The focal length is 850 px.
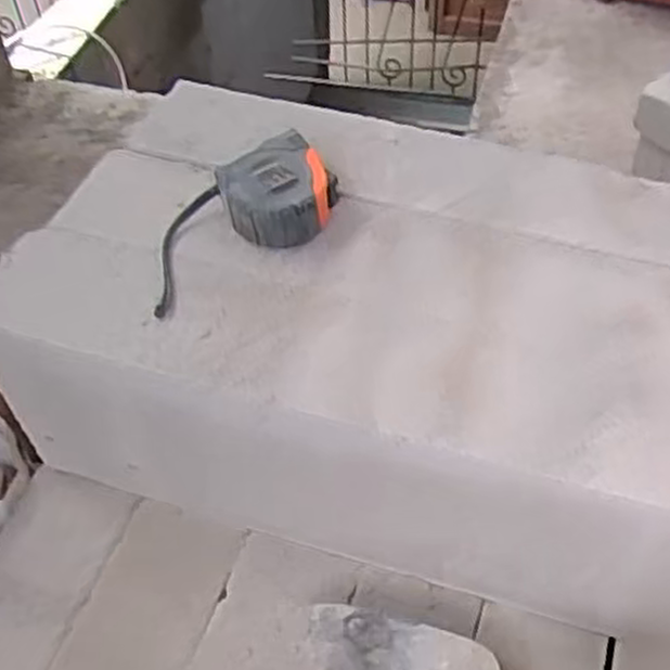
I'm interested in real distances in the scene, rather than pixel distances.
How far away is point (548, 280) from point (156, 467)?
1.087 feet

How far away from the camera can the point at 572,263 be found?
61.7 cm

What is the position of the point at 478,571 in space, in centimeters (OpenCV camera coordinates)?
(10.8, 17.9, 63.0)

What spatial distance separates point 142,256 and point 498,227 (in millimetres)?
263

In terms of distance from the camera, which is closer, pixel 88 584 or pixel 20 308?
pixel 20 308

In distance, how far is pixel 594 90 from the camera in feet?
5.86

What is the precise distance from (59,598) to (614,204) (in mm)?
533

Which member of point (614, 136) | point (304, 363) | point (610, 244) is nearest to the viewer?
point (304, 363)

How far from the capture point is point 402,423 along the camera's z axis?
52.6 centimetres

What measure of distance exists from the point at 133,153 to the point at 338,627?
40.3 centimetres

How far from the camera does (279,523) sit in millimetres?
674

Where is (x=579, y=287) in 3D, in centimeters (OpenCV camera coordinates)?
(17.5, -3.4, 60.4)

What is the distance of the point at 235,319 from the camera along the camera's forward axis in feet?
1.93

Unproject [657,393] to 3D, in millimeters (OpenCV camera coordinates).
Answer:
(210, 38, 542)

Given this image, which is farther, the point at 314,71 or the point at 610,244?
the point at 314,71

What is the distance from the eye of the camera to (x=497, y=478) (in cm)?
51.9

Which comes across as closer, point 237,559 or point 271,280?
point 271,280

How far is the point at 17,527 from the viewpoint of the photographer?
0.71m

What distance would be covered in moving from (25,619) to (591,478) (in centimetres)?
45.2

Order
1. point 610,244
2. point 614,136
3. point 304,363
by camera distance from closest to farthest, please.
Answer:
point 304,363 < point 610,244 < point 614,136

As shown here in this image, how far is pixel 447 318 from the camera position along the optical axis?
0.59 m

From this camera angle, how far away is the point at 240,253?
2.067 feet

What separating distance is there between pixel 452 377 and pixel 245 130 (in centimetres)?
29.2
